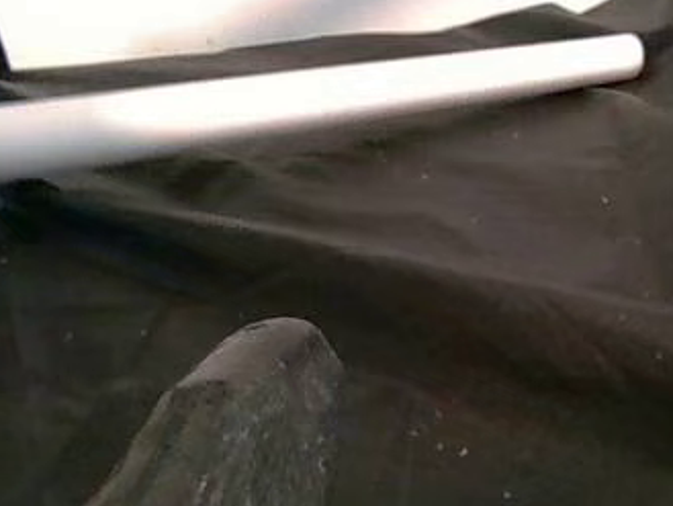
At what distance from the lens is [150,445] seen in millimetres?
72

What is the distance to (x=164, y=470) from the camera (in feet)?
0.23

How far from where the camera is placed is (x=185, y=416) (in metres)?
0.07

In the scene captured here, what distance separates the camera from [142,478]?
0.07 meters
